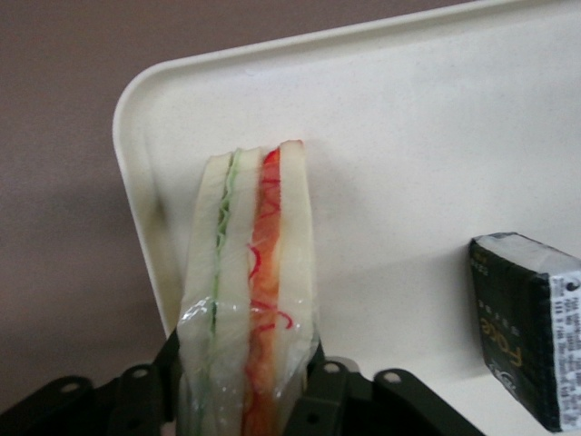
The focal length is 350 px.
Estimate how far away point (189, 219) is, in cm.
18.6
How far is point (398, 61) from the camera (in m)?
0.169
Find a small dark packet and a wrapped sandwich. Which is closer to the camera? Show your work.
Small dark packet: pixel (528, 328), depth ≈ 14.3 cm
Wrapped sandwich: pixel (247, 301), depth ≈ 12.0 cm
Compare the depths: 12.0 < 14.3
Closer: wrapped sandwich
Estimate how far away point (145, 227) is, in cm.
18.0
